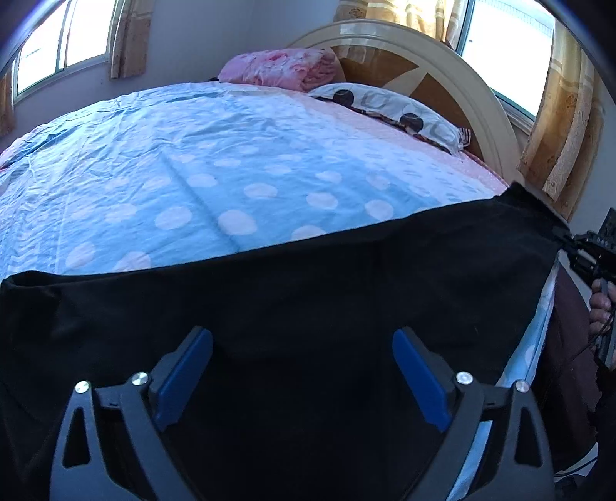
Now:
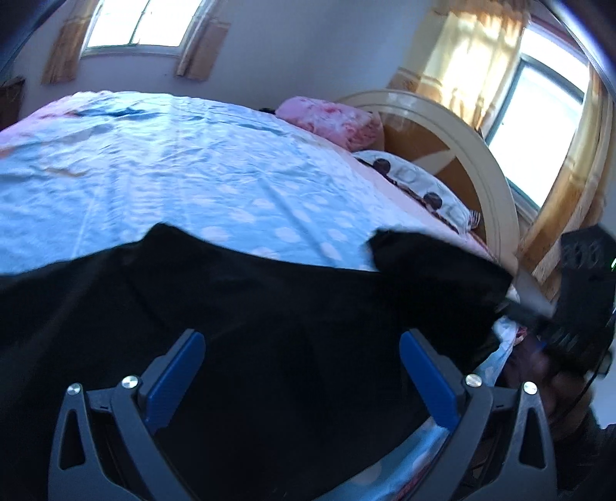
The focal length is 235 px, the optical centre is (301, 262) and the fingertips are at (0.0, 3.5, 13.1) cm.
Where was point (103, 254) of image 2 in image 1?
out of view
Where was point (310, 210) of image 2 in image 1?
[222, 168]
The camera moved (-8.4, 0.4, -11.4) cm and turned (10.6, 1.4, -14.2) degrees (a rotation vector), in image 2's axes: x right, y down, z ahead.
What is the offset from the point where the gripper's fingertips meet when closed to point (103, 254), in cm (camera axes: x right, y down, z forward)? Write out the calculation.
Same point in image 1: out of view, so can't triangulate
Depth by eye: about 12.5 cm
Right of the camera: about -14.2 cm
Down from the camera: about -0.6 cm
From the fingertips = (right, down, depth) - fingertips = (-14.2, -0.6, 12.5) - (0.0, 3.5, 13.1) = (-14.2, -4.1, -0.6) cm
If I closed now, would that point be between the fingertips? no
